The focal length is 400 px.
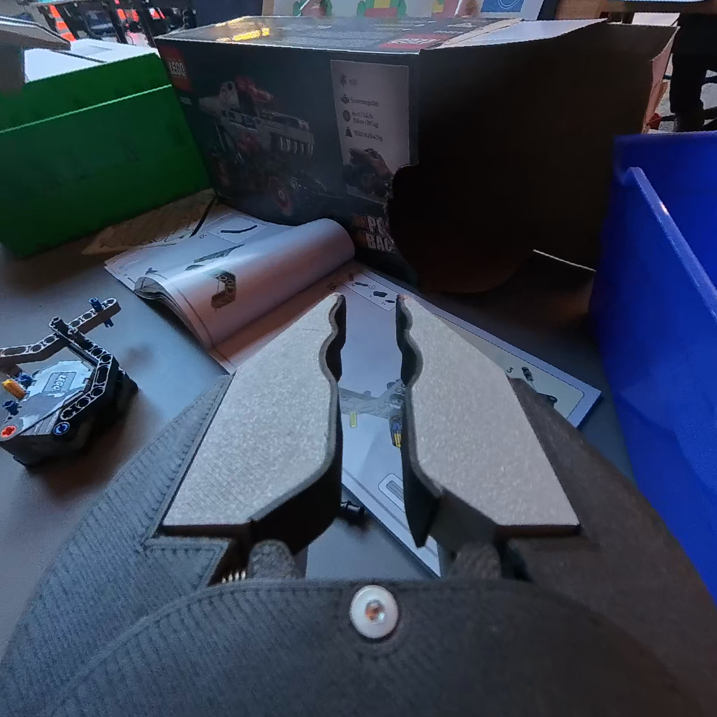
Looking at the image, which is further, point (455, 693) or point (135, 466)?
point (135, 466)

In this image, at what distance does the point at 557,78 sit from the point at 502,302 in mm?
126

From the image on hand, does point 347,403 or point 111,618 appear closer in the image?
point 111,618

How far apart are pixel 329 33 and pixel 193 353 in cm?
22.3

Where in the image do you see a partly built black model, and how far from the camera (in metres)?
(55, 392), 0.218 metres

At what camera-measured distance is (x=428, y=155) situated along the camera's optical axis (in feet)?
0.716

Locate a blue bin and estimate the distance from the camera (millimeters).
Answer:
(701,376), 116 millimeters

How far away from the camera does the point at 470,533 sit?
0.067 meters

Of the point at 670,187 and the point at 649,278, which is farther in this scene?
the point at 670,187

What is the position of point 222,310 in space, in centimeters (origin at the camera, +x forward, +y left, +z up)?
(25.0, 8.4, 3.1)

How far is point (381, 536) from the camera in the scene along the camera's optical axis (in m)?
0.177

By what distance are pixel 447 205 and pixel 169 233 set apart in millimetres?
275

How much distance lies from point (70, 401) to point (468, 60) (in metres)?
0.259

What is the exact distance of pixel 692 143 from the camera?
175mm

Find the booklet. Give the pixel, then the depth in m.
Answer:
[257,273], 0.262 m

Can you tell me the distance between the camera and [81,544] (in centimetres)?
6.4

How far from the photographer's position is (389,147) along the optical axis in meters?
0.223

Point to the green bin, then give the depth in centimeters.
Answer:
(66, 164), 35.5 centimeters

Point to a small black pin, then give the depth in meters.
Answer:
(353, 508), 0.181 meters

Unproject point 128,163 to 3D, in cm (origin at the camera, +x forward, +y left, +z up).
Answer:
(38.3, 22.0, 18.9)

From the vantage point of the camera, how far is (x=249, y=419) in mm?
85

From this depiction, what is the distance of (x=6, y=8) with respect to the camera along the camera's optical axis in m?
4.329
